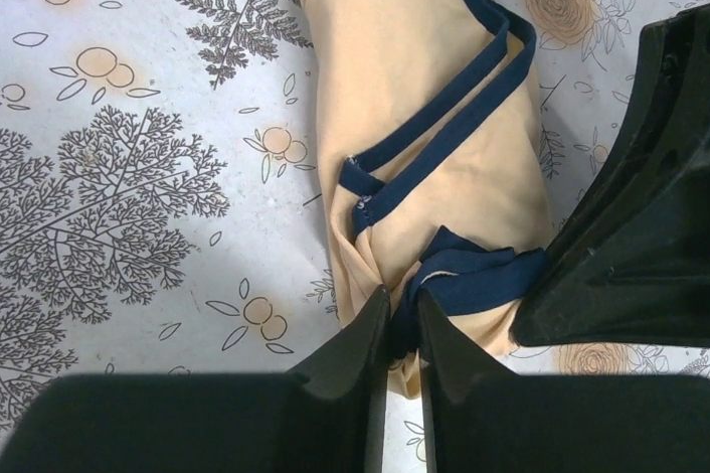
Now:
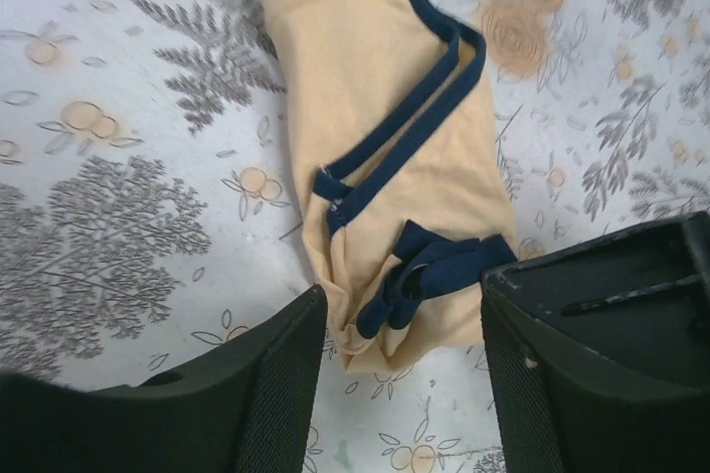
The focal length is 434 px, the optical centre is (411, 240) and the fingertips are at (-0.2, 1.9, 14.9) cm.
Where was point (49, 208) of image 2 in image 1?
[59, 160]
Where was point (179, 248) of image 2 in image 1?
[196, 209]
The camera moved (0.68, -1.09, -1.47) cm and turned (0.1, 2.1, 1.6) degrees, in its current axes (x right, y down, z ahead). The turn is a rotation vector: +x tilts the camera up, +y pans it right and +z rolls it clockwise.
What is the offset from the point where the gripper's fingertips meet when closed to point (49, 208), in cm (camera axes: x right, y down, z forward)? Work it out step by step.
Match in image 1: (59, 160)
Lens distortion: small
Without the rotation = (59, 160) rotated by (-0.1, -2.1, -1.6) degrees = (30, 169)
Shift in y = 169 - 208 = -39 px
Pixels from centre = 169 - 240 = -71 px
Depth = (focal length * move down - pixels from centre * move ahead) / shift = (434 * (-1.09) - (-71) * (-1.47)) / (-39) = (-473.06 - 104.37) / (-39) = -577.43 / (-39) = 14.8 cm
Right of the camera: about -12.5 cm
Down from the camera: about -1.1 cm
Offset = (right, down, depth) - fingertips = (-12.5, -1.1, 14.8) - (-0.2, 1.9, 14.9) = (-12.3, -3.0, -0.1) cm
Is that point where the fingertips would close? no
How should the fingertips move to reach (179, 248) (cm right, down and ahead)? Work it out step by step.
Match in image 1: (196, 209)
Lens distortion: small
Without the rotation = (196, 209) rotated by (-0.1, -2.1, -1.6) degrees = (175, 216)
Shift in y = 216 - 248 = -32 px
Pixels from centre = 216 - 240 = -24 px
Depth = (focal length * move down - pixels from centre * move ahead) / shift = (434 * (-1.09) - (-24) * (-1.47)) / (-32) = (-473.06 - 35.28) / (-32) = -508.34 / (-32) = 15.9 cm
Right of the camera = (x - centre x) * depth / focal length = (179 - 411) * 15.9 / 434 = -8.5 cm
Down from the camera = (y - centre y) * depth / focal length = (248 - 240) * 15.9 / 434 = 0.3 cm
Offset = (right, down, depth) - fingertips = (-8.5, 0.3, 15.9) - (-0.2, 1.9, 14.9) = (-8.3, -1.6, 1.0) cm
Is that point where the fingertips would close? no
